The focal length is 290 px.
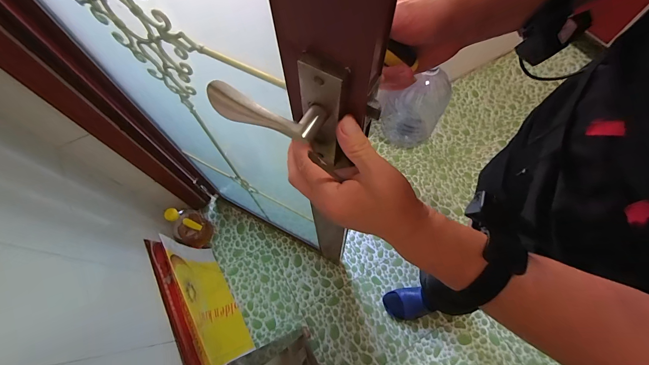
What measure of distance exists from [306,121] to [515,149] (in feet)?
1.842

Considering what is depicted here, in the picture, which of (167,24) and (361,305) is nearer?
(167,24)

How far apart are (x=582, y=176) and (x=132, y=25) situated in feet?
1.896

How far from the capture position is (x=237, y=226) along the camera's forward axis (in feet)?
4.004

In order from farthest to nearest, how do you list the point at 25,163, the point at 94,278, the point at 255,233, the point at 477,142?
the point at 477,142 > the point at 255,233 > the point at 94,278 > the point at 25,163

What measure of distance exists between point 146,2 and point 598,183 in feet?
1.746

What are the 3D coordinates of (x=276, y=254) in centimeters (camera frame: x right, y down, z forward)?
(-19.6, 29.5, 117.5)

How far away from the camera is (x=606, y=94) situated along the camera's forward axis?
1.047 ft

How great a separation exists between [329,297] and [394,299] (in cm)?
23.9

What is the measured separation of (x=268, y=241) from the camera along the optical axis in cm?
119.5

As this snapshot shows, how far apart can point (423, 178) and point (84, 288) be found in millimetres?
1211

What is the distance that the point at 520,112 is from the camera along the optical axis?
1.378 meters

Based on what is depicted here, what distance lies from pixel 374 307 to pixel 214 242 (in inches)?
27.08

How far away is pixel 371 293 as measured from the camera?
43.31 inches

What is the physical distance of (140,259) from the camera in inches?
33.14

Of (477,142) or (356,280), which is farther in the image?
(477,142)

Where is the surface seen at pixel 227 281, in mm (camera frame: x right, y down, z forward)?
(-379, 386, 1129)

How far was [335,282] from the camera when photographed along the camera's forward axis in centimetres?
112.2

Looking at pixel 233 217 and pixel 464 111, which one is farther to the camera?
pixel 464 111

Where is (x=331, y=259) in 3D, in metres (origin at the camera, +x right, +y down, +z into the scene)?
(0.027, 0.309, 1.155)

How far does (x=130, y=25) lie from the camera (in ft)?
1.169

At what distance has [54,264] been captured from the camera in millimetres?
688

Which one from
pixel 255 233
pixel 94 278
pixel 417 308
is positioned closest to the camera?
pixel 94 278
